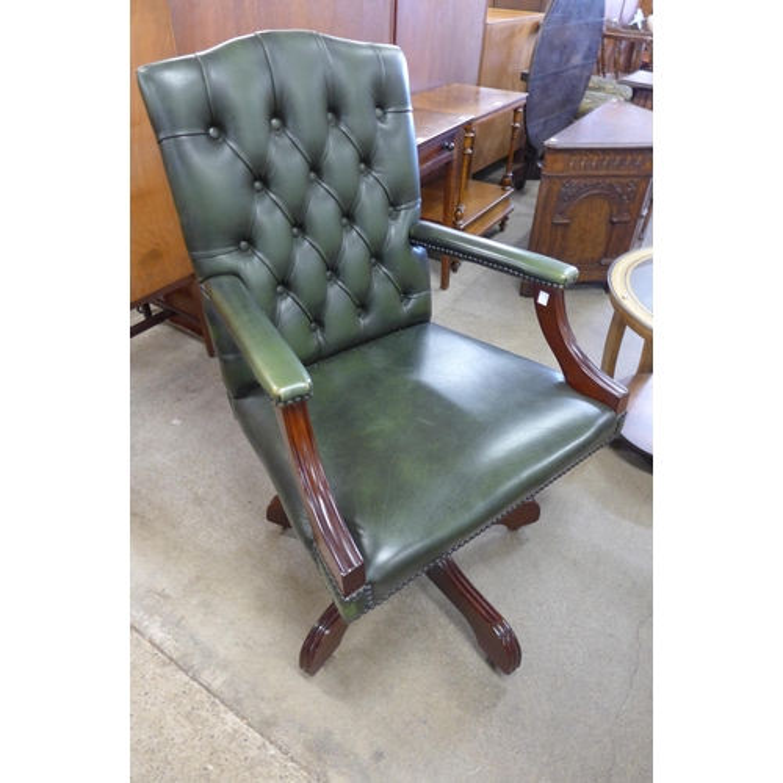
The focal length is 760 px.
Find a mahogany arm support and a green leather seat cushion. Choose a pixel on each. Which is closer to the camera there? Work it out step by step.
Mahogany arm support: at (292, 423), depth ≈ 101.2 cm
Green leather seat cushion: at (428, 445), depth ≈ 115.7 cm
Depths: 101.2 < 115.7
Answer: mahogany arm support
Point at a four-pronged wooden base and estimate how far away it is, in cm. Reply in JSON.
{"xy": [448, 584], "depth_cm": 135.8}
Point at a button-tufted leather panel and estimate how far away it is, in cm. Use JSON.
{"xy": [298, 185], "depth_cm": 126.2}
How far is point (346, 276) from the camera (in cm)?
135.7
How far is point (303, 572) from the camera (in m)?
1.472
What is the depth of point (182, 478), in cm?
165.9
